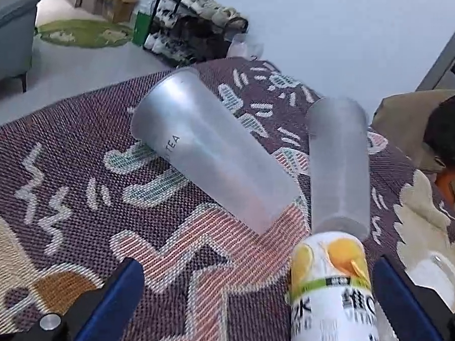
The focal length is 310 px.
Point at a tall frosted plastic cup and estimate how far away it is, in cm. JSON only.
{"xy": [180, 118], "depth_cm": 25.2}
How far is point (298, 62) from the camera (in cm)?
172.2
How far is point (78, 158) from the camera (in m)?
0.24
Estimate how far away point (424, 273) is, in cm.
24.3
